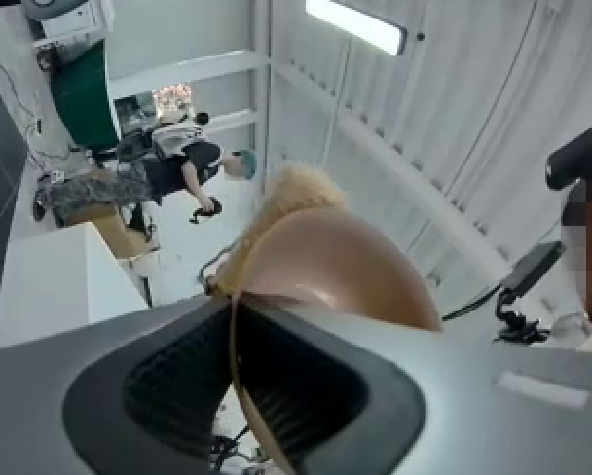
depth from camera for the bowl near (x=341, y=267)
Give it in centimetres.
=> 16.8 cm
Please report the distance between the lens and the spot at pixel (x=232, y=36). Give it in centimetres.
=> 319.1 cm
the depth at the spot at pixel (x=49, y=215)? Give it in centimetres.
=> 167.9 cm
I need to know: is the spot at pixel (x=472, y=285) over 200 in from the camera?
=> no
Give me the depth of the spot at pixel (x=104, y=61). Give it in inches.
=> 80.3 in
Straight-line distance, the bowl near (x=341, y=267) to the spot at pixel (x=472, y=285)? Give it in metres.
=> 2.690 m
